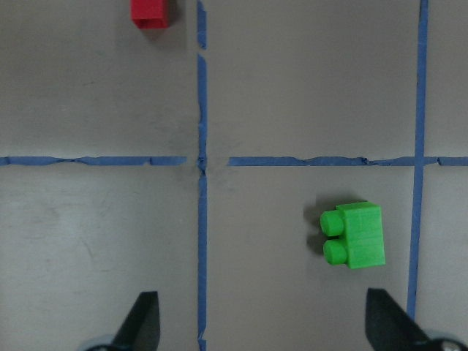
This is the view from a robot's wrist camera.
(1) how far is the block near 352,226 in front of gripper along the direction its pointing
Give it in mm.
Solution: 185
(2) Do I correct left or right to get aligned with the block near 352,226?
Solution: right
